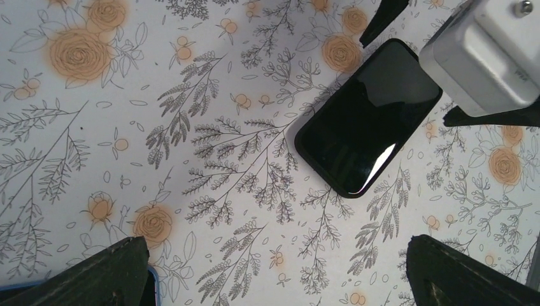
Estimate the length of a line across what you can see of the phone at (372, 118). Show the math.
True size ≈ 7.5 cm
Edges: (340, 88), (401, 146)
Size in the image = sqrt((401 - 340)^2 + (146 - 88)^2) = 84 px
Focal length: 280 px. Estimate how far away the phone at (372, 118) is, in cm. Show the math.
Distance = focal length * true size / size in the image = 280 * 7.5 / 84 = 25.0 cm
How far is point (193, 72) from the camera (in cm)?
22.7
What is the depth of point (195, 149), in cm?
21.7
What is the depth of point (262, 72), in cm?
24.0
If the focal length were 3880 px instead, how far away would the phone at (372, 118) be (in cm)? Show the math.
Distance = focal length * true size / size in the image = 3880 * 7.5 / 84 = 346.4 cm
